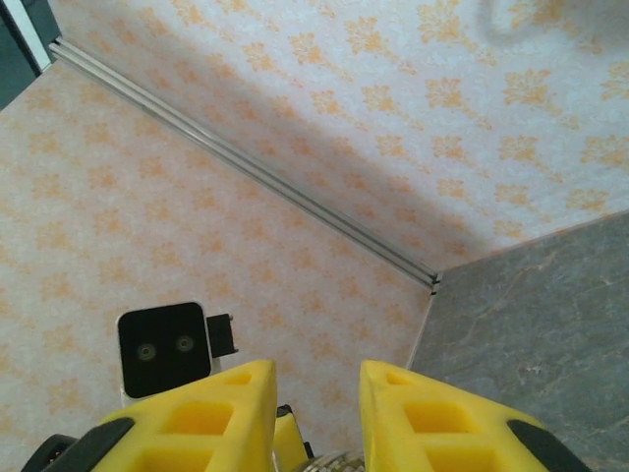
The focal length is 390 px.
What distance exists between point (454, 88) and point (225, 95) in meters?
0.414

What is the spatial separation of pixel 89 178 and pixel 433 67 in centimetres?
65.9

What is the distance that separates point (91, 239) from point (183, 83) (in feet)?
1.123

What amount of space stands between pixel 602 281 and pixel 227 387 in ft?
1.780

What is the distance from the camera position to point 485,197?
2.009ft

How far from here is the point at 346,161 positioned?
705 millimetres

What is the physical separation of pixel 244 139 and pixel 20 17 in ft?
6.755

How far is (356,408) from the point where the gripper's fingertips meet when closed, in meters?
0.775

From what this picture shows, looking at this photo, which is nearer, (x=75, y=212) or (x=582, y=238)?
(x=582, y=238)

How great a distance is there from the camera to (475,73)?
44.6 centimetres

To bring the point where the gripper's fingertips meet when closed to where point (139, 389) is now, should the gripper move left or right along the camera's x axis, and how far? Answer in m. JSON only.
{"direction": "left", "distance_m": 0.084}

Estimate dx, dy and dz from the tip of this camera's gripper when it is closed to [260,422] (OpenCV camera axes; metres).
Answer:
(-0.011, 0.001, -0.021)

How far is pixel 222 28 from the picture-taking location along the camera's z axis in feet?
1.856

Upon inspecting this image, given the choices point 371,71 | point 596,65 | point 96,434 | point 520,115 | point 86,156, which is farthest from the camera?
point 86,156

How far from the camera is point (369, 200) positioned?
0.778 metres

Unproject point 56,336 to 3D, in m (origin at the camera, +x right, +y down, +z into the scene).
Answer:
(-0.454, 0.180, 0.659)

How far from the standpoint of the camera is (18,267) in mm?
669

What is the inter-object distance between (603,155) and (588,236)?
128 mm

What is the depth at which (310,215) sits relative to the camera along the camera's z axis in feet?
2.863

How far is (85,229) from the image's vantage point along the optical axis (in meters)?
0.720

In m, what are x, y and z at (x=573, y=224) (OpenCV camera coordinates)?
(0.379, -0.012, 0.567)

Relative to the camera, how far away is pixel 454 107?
49.8 centimetres

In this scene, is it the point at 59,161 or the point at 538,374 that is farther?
the point at 59,161

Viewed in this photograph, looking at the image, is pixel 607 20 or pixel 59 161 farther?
pixel 59 161

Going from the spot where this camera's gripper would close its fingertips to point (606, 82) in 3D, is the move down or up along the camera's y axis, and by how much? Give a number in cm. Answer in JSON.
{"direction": "up", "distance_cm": 18.9}

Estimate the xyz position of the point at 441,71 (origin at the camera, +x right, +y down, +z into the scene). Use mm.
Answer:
(149, -196, 463)

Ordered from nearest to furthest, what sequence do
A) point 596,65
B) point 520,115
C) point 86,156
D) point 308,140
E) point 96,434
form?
point 96,434
point 596,65
point 520,115
point 308,140
point 86,156
